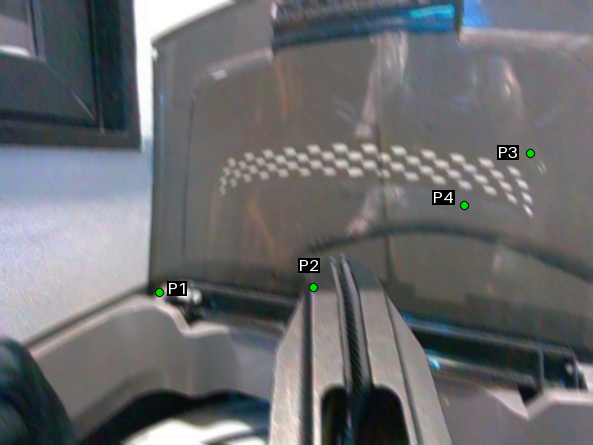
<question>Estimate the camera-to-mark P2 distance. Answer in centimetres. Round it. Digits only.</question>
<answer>9</answer>
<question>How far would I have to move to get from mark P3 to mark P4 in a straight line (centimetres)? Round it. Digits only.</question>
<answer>6</answer>
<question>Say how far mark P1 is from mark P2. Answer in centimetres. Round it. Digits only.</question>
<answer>33</answer>
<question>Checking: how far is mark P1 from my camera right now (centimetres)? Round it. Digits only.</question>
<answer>38</answer>
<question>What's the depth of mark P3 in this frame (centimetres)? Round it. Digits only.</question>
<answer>27</answer>
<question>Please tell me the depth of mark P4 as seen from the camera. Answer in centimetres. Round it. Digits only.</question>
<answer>29</answer>
